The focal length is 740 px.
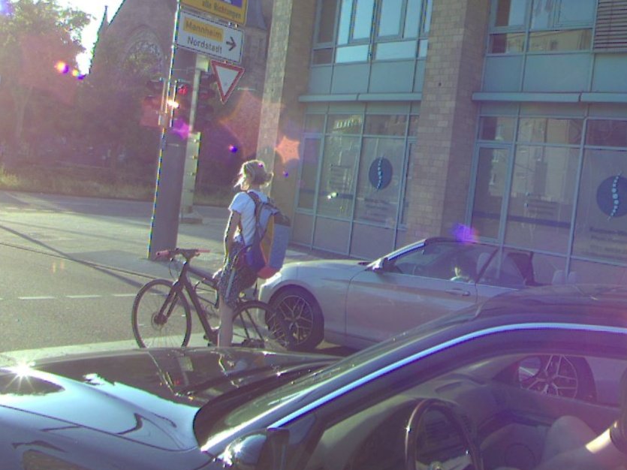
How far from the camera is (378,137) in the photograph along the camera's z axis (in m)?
19.7

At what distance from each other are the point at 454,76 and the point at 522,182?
2.38m

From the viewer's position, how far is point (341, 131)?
62.8 feet

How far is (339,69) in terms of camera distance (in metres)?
17.8

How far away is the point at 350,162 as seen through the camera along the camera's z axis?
1740 centimetres

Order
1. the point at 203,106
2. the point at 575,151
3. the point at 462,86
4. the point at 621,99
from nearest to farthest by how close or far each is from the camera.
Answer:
the point at 621,99, the point at 575,151, the point at 462,86, the point at 203,106

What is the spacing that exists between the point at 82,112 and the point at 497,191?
5821cm

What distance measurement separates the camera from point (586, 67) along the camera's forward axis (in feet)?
42.9

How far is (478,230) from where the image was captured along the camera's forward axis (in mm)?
14582

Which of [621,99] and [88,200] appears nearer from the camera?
[621,99]

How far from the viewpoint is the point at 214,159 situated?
76795 millimetres

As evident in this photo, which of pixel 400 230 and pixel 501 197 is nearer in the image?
pixel 501 197

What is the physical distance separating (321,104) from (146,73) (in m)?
39.8

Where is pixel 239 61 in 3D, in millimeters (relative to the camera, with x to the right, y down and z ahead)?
(-1391, -3178, 14028)

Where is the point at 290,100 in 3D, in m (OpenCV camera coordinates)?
(-0.57, -3.23, 18.46)

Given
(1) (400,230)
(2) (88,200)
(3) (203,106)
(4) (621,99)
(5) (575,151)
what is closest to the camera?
(4) (621,99)

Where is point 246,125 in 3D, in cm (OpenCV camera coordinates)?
(-676, -1079, 7586)

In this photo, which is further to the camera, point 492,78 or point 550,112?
point 492,78

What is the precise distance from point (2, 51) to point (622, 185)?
4548cm

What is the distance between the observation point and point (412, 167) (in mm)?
15947

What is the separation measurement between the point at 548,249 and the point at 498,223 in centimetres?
115

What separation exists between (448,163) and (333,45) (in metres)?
5.37

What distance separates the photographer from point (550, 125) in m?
14.8
